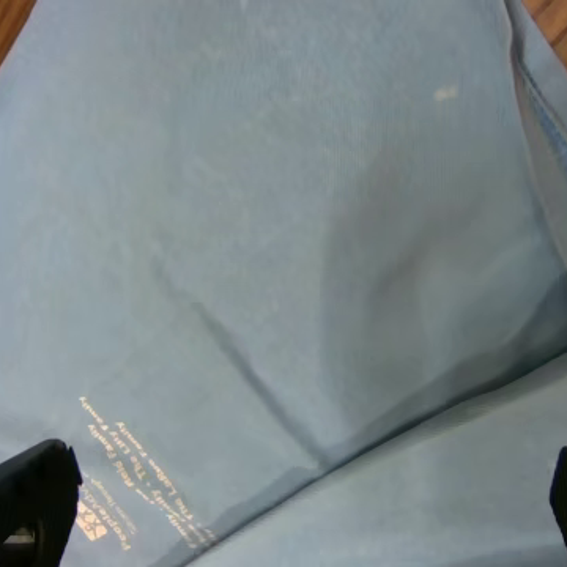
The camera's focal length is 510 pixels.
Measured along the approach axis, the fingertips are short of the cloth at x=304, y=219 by 4 in.
